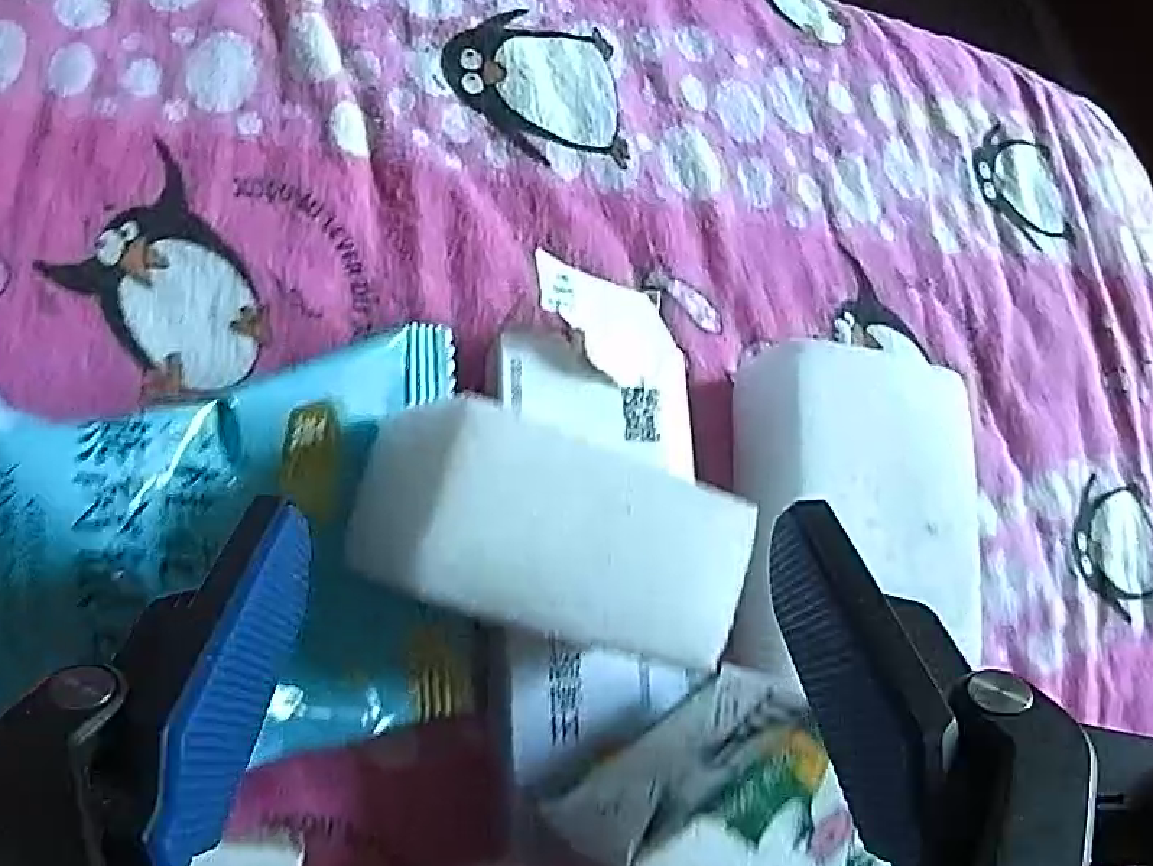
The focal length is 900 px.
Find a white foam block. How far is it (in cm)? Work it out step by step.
Position in the image: (490, 516)
Edges: (519, 627), (587, 444)
Size in pixels = sqrt((587 - 519)**2 + (627 - 444)**2) = 195 px
Actual size ~ 2.9 cm
Distance from the camera = focal length * actual size / size in pixels = 900 * 2.9 / 195 = 13.4 cm
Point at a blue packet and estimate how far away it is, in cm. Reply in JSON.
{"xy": [16, 542], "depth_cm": 11.5}
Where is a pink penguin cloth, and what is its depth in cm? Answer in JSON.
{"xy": [176, 0], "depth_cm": 20.8}
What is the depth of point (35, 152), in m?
0.181
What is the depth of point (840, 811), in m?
0.130
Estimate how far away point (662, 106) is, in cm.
25.0
